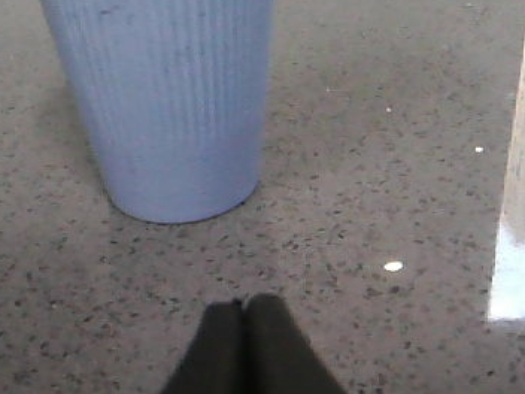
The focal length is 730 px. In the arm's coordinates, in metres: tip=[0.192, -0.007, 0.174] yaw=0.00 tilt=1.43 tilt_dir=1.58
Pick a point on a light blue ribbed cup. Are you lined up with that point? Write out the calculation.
Light blue ribbed cup: pixel (154, 36)
Going straight down, the gripper lands: below the image
Error right in the image ≈ -0.023 m
Error up in the image ≈ 0.105 m
Image right, in the arm's axes = (cos(yaw), sin(yaw)) = (cos(0.00), sin(0.00)) = (1.000, 0.000)
Image up, in the arm's axes = (-sin(yaw), cos(yaw)) = (0.000, 1.000)
Move = error right · image right + error up · image up = -0.023 · (1.000, 0.000) + 0.105 · (0.000, 1.000) = (-0.023, 0.105) m
Target = tip + move = (0.192, -0.007) + (-0.023, 0.105) = (0.169, 0.098) m
Length of the move = √((-0.023)² + 0.105²) = 0.107 m
Lined up (within 0.02 m)? 0.107 ≥ 0.02, so no
